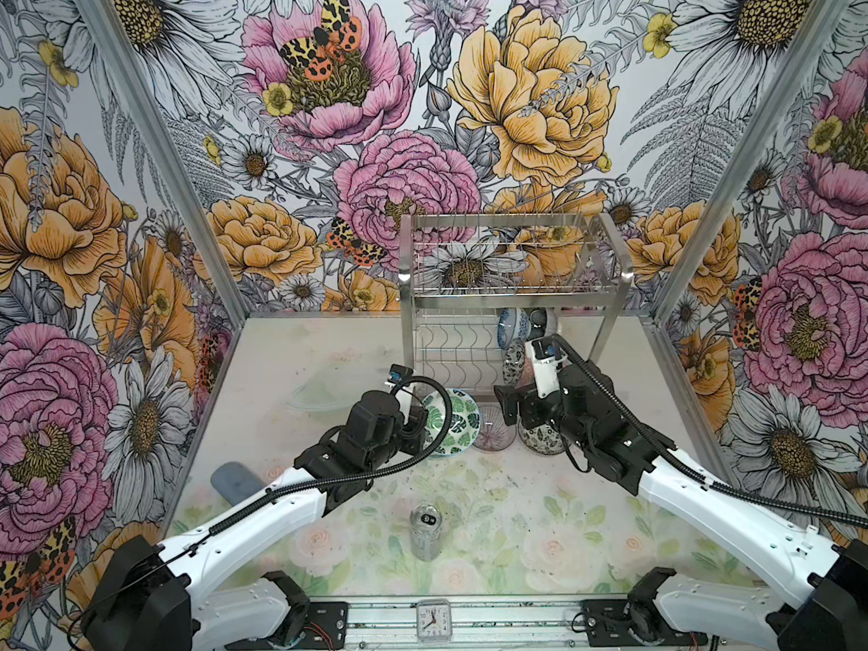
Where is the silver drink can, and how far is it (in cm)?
(426, 519), 72.8 cm
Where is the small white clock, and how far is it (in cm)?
(433, 618), 74.3 cm
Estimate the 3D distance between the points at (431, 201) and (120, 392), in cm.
73.0
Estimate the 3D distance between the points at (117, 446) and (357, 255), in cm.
65.0
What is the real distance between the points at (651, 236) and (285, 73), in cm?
88.7
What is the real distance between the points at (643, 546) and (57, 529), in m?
0.987
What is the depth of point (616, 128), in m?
0.896
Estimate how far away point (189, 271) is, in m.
1.009
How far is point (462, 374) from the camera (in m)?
1.050
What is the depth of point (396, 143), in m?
0.911
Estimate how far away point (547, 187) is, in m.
0.990
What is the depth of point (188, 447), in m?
1.011
